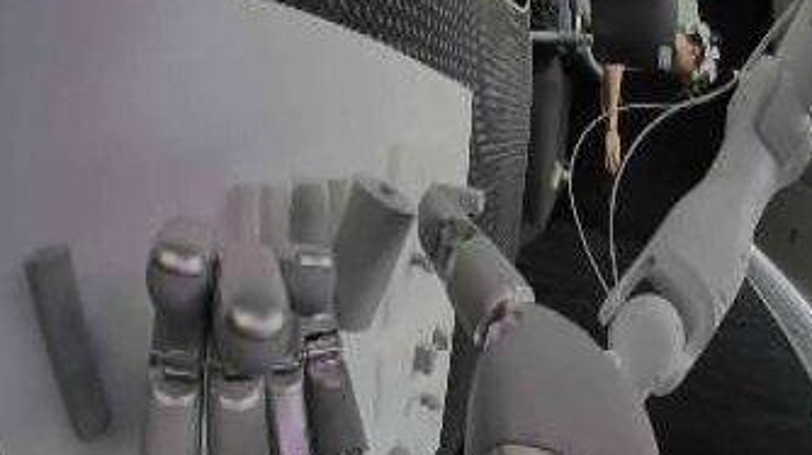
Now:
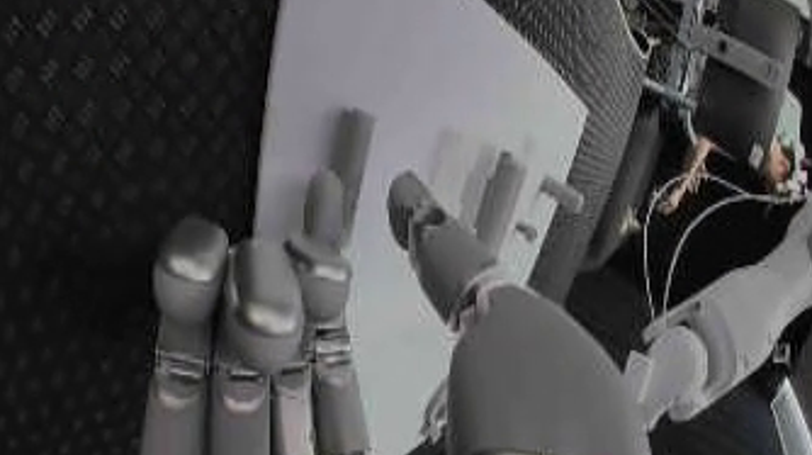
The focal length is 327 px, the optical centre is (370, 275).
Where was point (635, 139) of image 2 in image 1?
[540, 97]
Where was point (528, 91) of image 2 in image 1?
[362, 118]
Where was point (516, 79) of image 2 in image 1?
[334, 113]
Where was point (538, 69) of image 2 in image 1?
[370, 83]
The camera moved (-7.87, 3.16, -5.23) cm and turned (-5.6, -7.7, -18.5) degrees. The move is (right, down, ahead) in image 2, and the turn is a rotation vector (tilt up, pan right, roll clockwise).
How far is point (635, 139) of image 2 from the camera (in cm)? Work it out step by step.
In image 1: (540, 97)
Lens distortion: too large to triangulate
Depth by eye ≈ 103.8 cm
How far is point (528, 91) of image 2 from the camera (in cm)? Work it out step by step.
In image 1: (362, 118)
Lens distortion: too large to triangulate
Depth by eye ≈ 22.2 cm
